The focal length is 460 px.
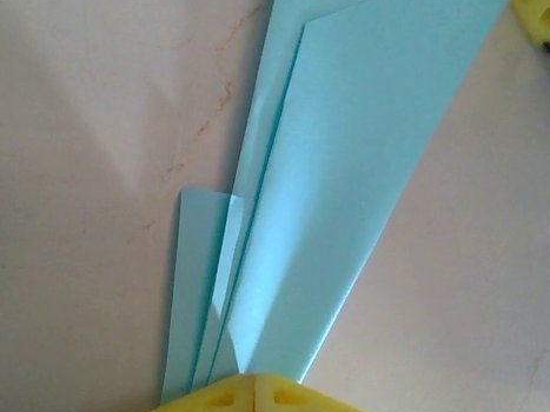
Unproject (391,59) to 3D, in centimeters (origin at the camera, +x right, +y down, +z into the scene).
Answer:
(3.0, -3.8, 12.5)

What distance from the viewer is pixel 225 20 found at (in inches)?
3.72

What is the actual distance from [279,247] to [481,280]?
0.296 ft

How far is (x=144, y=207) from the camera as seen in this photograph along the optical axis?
0.268 ft

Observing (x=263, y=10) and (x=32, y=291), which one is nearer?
(x=32, y=291)

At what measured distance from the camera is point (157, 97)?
0.276 feet

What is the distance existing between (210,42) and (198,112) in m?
0.01

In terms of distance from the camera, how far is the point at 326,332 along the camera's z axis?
0.11 meters

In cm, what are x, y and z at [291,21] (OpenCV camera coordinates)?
(0.3, -4.0, 10.3)

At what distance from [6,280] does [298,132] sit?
0.06 metres

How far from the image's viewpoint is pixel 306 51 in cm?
10.5

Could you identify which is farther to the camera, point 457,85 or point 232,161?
point 457,85

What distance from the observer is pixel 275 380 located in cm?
8.5

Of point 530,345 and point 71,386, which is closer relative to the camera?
point 71,386

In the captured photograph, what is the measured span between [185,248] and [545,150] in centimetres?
16.5

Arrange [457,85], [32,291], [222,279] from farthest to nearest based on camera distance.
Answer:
[457,85] → [222,279] → [32,291]

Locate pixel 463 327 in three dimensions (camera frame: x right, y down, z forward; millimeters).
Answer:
(60, 39, 149)

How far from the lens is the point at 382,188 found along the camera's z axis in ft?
0.40

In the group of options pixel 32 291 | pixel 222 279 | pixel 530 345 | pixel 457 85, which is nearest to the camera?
pixel 32 291

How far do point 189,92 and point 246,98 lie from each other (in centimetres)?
1.4

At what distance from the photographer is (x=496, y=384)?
16.1cm

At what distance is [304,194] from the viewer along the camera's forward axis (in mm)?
104
